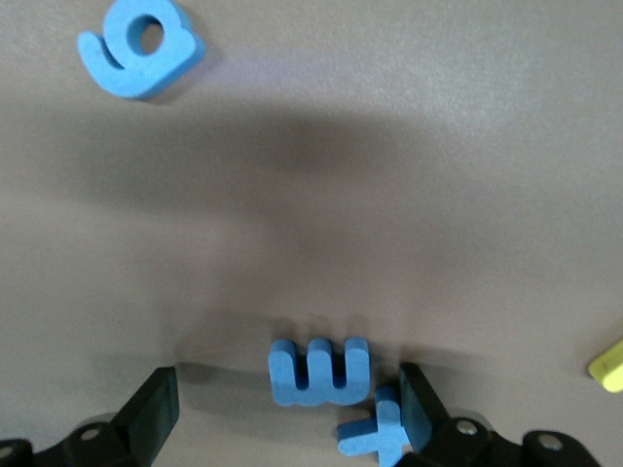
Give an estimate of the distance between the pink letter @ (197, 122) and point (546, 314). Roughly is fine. There isn't a pink letter in this view.
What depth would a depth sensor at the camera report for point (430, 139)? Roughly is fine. 12 cm
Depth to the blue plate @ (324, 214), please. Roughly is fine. I can't spot any blue plate.
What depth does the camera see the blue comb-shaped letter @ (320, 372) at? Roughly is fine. 13 cm
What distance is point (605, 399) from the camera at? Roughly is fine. 14 cm
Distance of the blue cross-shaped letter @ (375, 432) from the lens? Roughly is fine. 14 cm
